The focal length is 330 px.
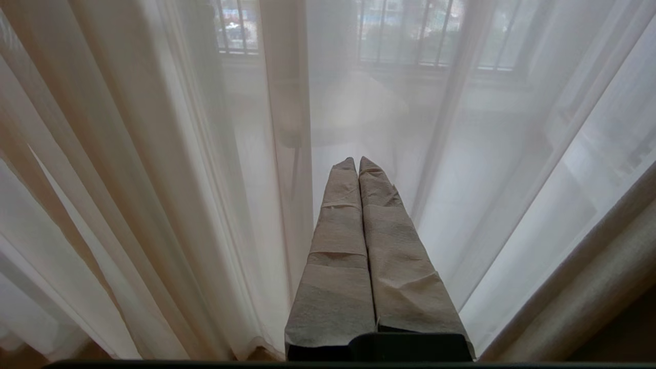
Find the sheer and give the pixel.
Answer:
(205, 180)

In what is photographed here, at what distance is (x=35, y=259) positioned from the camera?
0.51 m

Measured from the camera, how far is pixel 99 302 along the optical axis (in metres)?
0.60
